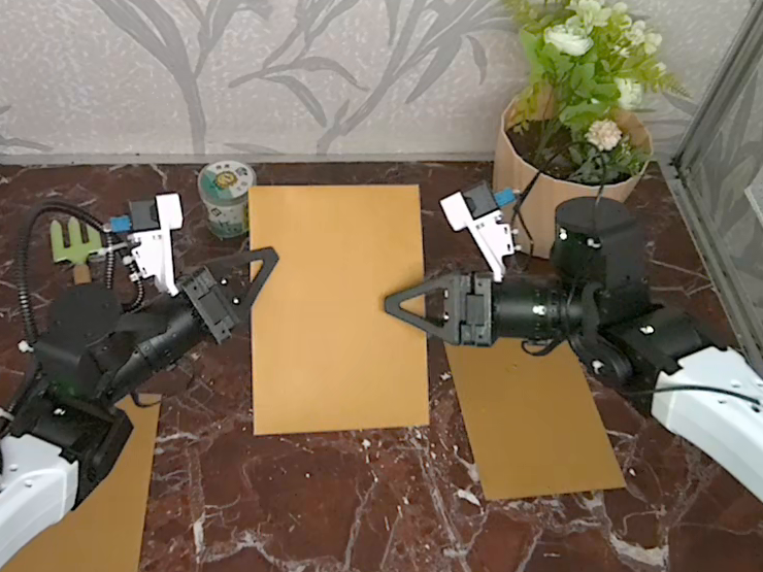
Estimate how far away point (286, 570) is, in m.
0.833
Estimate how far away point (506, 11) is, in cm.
102.8
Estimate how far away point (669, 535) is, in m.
0.858
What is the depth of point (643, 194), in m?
1.187
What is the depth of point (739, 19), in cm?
107.4
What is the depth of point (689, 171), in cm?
125.4
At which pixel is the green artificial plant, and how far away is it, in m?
(591, 71), 0.926 m
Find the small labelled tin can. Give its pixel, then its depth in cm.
(226, 186), 108.6 cm
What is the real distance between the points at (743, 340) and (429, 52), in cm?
59.4
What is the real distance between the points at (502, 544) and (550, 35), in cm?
61.3
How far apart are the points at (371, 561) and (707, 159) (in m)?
0.850
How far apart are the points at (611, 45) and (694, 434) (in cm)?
54.4
